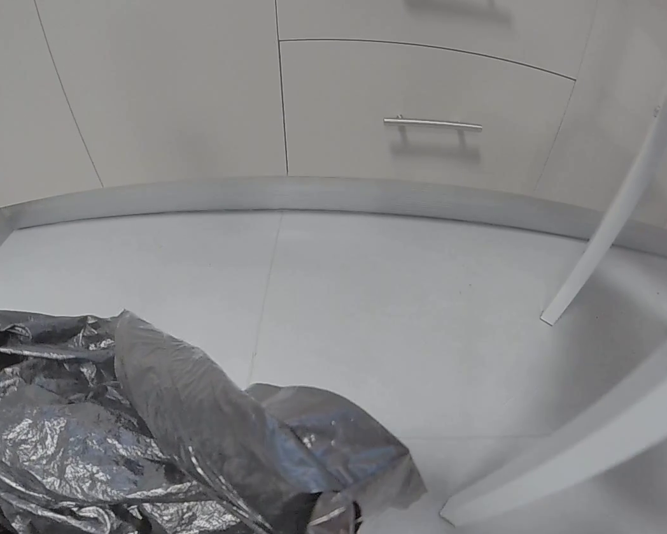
What's the depth to point (530, 172) (m)? Tell me briefly. Answer: Somewhere near 0.550 m.
What's the depth to point (576, 517) (m)? Tell me briefly. Answer: Somewhere near 0.279 m.
What's the depth to point (431, 55) (m)? Tell me briefly. Answer: Somewhere near 0.441 m.
What's the depth to point (157, 76) (m)? Tell me briefly. Answer: Somewhere near 0.450 m.
What's the depth to point (35, 118) (m)? Tell me briefly. Answer: Somewhere near 0.456 m.
What's the depth to point (287, 367) (m)? Tell me briefly. Answer: Somewhere near 0.424 m.
how far away is point (157, 76) from point (35, 118)
Measure in m. Tell me briefly. Answer: It's about 0.270 m.
